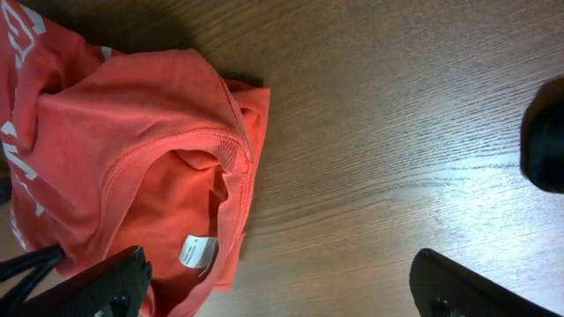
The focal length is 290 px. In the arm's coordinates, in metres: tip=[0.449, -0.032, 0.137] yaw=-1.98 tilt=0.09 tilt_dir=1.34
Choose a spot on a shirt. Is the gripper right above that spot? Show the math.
Shirt: pixel (132, 158)
Going straight down, the gripper lands at: (296, 123)
Gap right in the picture: about -0.097 m
Gap up in the picture: about -0.003 m
Picture right, in the arm's axes = (cos(yaw), sin(yaw)) = (cos(-1.98), sin(-1.98)) = (-0.398, -0.917)
Picture up, in the arm's axes = (-sin(yaw), cos(yaw)) = (0.917, -0.398)
Move = gap right * picture right + gap up * picture up = -0.097 * (-0.398, -0.917) + (-0.003) * (0.917, -0.398) = (0.036, 0.090) m
Target = tip + move = (0.449, -0.032) + (0.036, 0.090) = (0.485, 0.058) m
Distance to move = sqrt(0.036^2 + 0.090^2) = 0.097 m
Lined up (within 0.02 m)? 0.097 >= 0.02, so no
